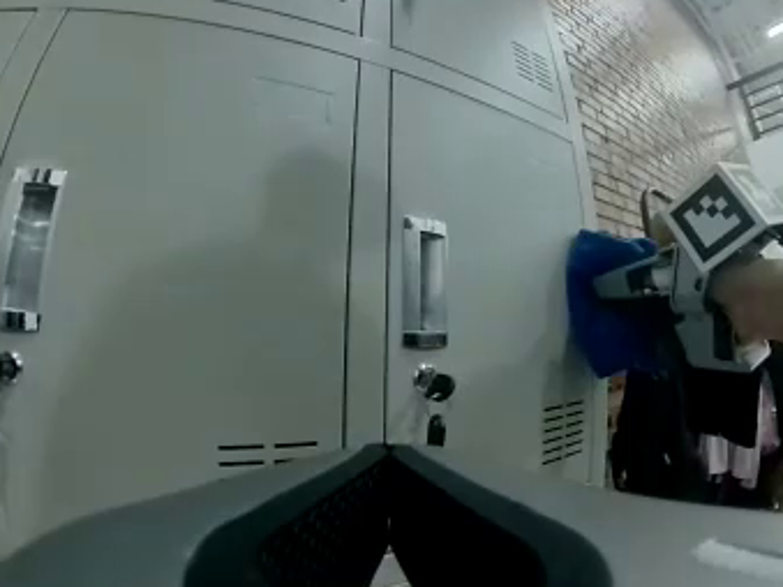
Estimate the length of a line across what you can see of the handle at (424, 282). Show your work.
Physical size ≈ 10.7 cm
Opposite edges: (424, 218), (424, 347)
Size in the image = 347 - 218 = 129 px
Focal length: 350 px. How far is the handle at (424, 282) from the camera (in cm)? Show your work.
Depth = focal length × physical size / size in the image = 350 × 10.7 / 129 = 29.0 cm
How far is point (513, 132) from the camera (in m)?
0.360
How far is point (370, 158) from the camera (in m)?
0.278
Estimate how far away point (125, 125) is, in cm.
19.9
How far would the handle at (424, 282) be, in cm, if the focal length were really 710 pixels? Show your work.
Depth = focal length × physical size / size in the image = 710 × 10.7 / 129 = 58.9 cm
